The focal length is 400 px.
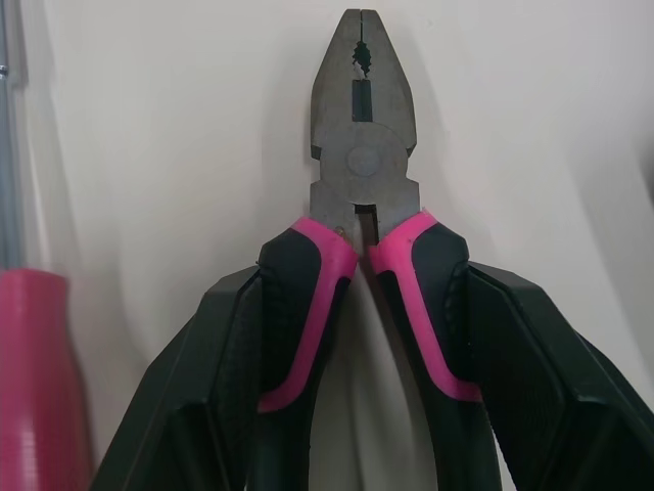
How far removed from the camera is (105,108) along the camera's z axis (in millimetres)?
110

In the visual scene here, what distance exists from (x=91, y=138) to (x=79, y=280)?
3.9 cm

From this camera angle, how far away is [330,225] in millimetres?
101

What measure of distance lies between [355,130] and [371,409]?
2.77 inches

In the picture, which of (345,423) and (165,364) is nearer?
(165,364)

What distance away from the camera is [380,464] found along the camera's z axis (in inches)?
3.61

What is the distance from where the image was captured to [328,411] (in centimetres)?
9.3

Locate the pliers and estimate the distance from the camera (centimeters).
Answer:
[363, 174], 10.4 centimeters

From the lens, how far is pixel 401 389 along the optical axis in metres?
0.093

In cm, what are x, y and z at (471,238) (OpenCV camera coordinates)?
(3.6, -0.2, 9.9)

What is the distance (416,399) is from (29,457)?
0.081 meters

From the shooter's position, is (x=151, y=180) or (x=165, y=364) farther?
(x=151, y=180)

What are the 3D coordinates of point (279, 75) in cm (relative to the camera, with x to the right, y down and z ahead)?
(-1.3, -4.6, 10.9)

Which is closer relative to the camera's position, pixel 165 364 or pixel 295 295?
pixel 165 364

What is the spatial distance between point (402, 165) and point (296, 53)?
42mm

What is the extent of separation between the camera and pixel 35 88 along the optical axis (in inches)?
4.35

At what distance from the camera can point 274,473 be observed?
0.082 m

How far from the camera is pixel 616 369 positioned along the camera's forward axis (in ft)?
0.201
